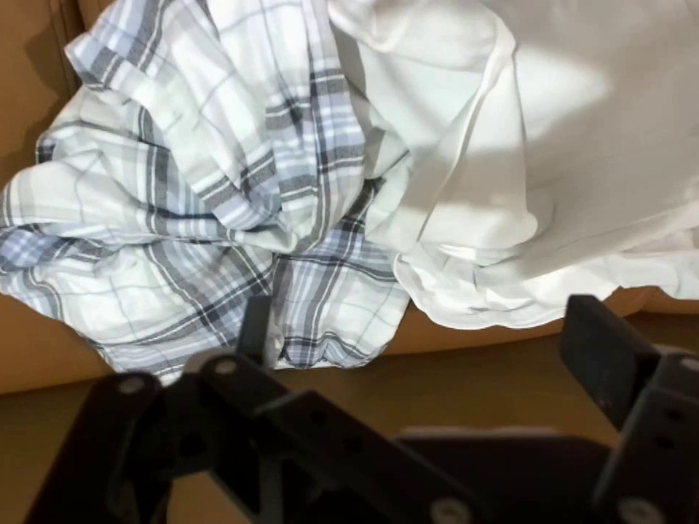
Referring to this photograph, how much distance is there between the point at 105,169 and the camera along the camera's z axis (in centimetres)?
32.3

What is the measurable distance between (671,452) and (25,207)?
365 millimetres

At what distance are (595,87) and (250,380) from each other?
10.91 inches

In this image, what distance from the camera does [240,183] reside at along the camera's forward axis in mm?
287

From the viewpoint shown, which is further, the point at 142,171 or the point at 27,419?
the point at 27,419

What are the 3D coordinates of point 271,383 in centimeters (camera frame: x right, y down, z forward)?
(-1.6, 2.6, 11.1)

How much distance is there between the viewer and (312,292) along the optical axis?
48.9 centimetres

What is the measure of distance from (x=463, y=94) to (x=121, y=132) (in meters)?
0.20

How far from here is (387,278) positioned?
472 mm

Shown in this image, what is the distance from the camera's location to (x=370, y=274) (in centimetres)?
47.0

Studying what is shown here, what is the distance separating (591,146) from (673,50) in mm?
60

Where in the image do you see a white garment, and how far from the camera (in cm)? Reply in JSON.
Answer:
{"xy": [617, 159], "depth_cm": 31.7}

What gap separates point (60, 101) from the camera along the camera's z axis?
37.1 centimetres

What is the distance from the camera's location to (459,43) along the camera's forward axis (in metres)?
0.30

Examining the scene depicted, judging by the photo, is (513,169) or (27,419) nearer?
(513,169)

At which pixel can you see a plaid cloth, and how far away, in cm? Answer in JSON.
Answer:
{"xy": [180, 203], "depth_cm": 31.6}

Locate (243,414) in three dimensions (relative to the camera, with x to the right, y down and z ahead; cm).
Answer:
(-2.0, 2.8, 9.8)

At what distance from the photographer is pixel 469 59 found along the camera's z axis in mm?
304

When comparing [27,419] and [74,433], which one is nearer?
[74,433]
